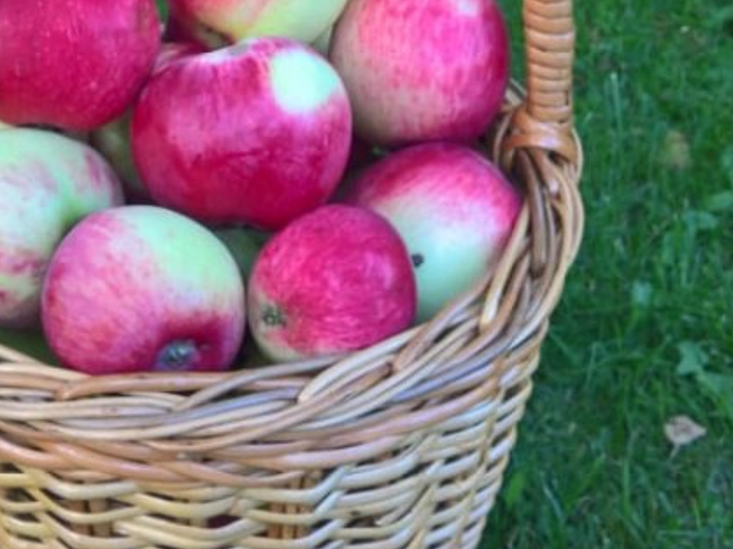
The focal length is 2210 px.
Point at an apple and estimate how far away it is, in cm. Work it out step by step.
Position in the image: (244, 134)
Edges: (134, 151), (348, 114)
Size in pixels = √((348 − 134)² + (151 − 114)²) = 217 px
Physical size ≈ 7.0 cm
Distance = focal length × physical size / size in pixels = 2210 × 7.0 / 217 = 71.3 cm
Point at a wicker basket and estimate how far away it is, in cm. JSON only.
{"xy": [255, 465], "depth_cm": 65.8}
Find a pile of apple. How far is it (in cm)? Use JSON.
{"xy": [213, 139], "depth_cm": 71.5}
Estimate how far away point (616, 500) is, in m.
0.878
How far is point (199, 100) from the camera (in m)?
0.716
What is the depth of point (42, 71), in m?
0.729
